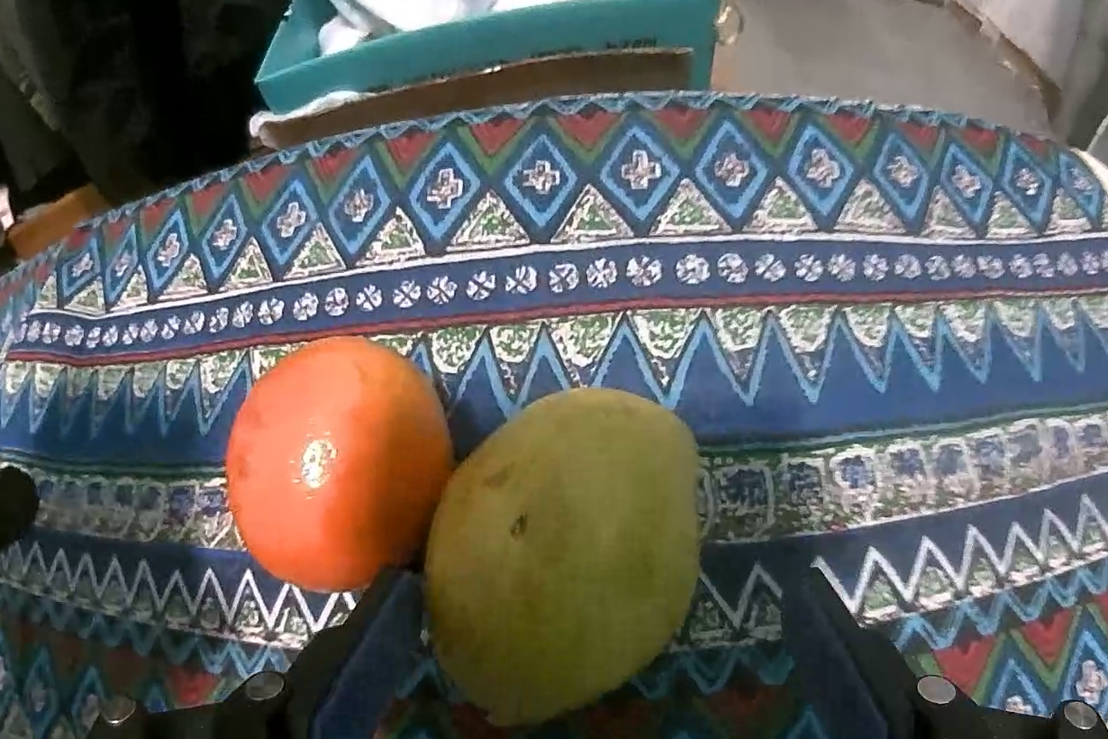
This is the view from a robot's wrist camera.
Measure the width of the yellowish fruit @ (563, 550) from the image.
5.7 cm, roughly.

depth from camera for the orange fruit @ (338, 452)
About 11.4 cm.

